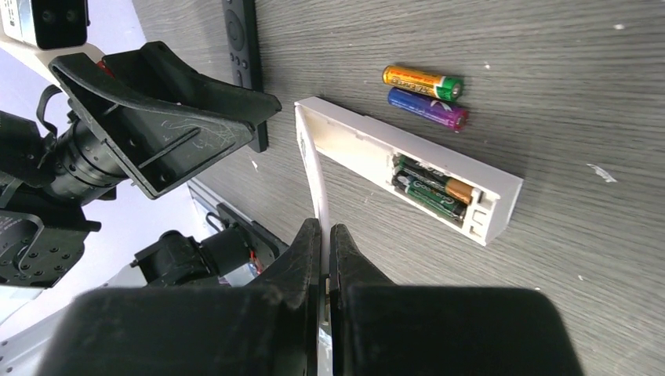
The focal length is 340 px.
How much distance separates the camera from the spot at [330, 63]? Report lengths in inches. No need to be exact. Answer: Roughly 9 inches
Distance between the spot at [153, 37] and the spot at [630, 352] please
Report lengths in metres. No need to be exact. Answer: Roughly 0.63 metres
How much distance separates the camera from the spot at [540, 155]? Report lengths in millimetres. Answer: Roughly 142 millimetres
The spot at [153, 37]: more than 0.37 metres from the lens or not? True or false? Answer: True
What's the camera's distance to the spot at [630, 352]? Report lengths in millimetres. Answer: Roughly 145 millimetres
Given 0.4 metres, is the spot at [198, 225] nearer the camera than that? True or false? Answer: False
